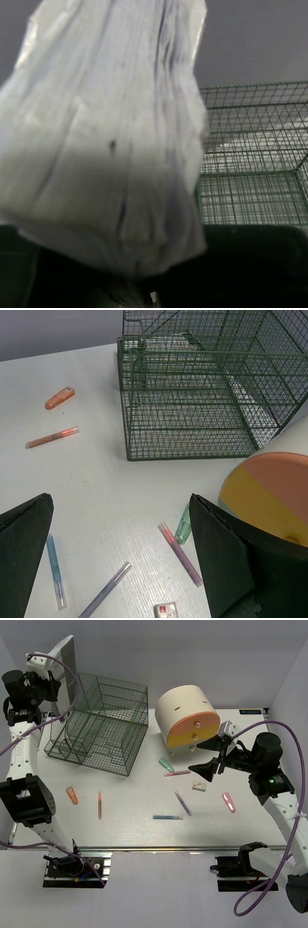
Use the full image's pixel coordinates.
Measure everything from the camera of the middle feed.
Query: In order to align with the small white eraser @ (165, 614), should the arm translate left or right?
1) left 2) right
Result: 2)
